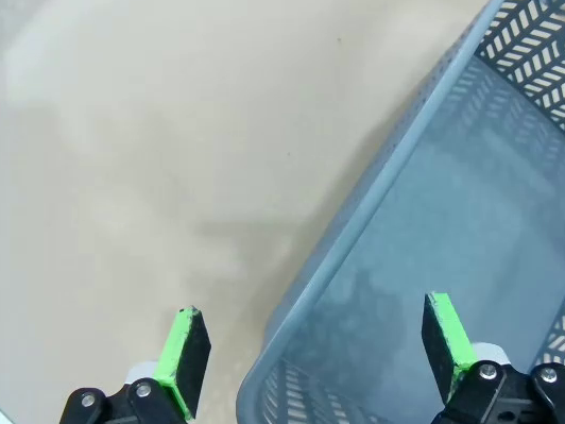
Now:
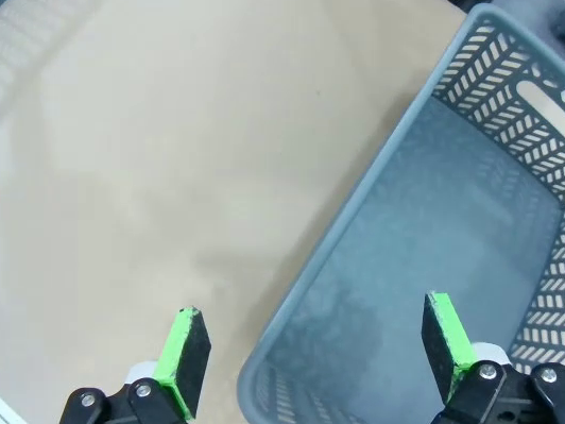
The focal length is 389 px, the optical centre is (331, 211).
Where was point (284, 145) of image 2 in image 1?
[298, 99]
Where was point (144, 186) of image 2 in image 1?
[135, 148]
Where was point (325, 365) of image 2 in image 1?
[343, 357]
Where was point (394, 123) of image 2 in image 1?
[426, 79]
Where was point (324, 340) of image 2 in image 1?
[343, 329]
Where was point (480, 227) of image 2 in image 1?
[520, 201]
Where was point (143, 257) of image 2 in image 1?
[133, 231]
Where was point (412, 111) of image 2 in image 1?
[464, 52]
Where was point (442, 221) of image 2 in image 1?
[479, 192]
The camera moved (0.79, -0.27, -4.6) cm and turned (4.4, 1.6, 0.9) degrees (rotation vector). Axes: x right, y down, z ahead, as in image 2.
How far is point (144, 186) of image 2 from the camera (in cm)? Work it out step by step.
Match in image 1: (135, 148)
Lens distortion: too large to triangulate
Depth: about 28.3 cm
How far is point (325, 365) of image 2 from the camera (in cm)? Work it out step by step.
Match in image 1: (343, 357)
Lens distortion: too large to triangulate
Depth: about 28.5 cm
